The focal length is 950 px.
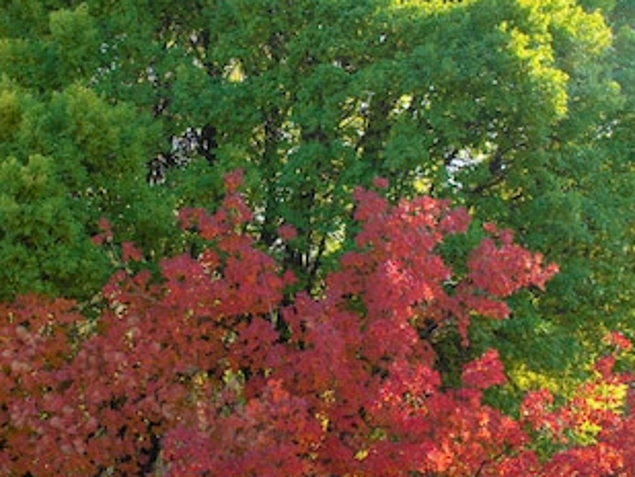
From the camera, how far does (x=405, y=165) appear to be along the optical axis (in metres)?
14.4

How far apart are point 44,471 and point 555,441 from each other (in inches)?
318

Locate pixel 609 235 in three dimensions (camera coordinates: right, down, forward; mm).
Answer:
(4430, -63, 15123)

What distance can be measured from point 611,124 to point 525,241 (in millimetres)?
3973

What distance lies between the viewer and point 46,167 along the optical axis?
12829 mm

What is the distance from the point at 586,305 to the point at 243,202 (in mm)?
5997

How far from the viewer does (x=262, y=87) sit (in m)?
14.9

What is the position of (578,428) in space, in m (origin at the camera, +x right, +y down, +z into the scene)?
(4.12, 3.01, 15.86)

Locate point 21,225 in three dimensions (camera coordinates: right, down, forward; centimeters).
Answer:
(-413, -18, 1300)

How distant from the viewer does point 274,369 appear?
41.8 ft

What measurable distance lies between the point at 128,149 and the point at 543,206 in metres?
6.24

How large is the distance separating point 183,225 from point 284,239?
1589mm

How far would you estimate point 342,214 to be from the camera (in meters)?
14.8

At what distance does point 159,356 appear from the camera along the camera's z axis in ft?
41.9

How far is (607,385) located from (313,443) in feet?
20.3

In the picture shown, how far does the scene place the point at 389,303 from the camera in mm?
12088

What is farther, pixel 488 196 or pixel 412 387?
pixel 488 196

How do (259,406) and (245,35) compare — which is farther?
(245,35)

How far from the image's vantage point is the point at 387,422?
39.1 ft

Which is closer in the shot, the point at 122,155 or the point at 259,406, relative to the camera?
the point at 259,406

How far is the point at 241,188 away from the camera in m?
14.4
